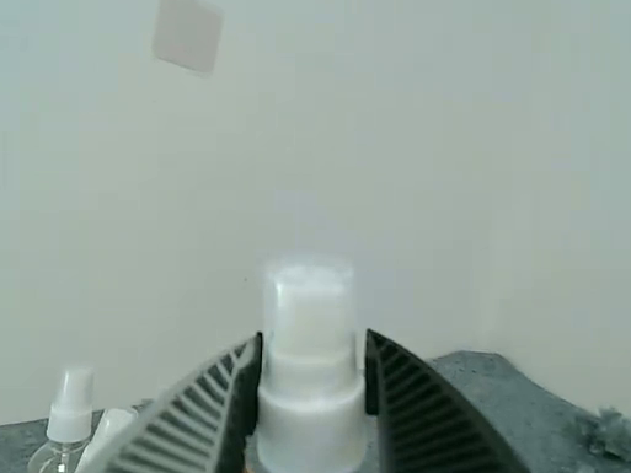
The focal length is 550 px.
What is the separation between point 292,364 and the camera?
116 millimetres

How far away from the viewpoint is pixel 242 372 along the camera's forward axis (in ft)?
0.370

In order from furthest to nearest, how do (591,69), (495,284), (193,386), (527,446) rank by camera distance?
(495,284)
(591,69)
(527,446)
(193,386)

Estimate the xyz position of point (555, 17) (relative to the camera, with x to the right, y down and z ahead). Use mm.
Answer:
(367, -335, 851)

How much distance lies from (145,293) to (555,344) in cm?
62.7

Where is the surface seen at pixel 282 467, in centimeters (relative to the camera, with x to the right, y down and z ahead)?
(-0.7, 5.0, 12.0)

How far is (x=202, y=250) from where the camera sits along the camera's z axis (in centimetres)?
61.5

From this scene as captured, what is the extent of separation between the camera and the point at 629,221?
0.767 m

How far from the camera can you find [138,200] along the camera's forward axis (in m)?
0.558

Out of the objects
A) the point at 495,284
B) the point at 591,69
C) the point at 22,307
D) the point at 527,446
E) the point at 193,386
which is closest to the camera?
the point at 193,386

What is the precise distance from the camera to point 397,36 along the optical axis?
2.240ft

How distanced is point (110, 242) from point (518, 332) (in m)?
0.667

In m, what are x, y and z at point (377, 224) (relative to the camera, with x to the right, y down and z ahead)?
(0.084, -0.017, 0.754)

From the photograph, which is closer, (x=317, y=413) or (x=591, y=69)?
(x=317, y=413)

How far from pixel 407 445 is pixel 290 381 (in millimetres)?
33

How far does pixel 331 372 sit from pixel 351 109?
589 millimetres

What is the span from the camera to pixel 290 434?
0.383 feet

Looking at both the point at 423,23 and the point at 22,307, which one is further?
the point at 423,23

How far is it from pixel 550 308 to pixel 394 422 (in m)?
0.853

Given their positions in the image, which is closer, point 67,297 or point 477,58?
point 67,297

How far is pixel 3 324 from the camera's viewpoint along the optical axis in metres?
0.516

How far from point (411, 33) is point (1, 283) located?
1.739 ft

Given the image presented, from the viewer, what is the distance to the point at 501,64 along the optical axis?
80.5 cm
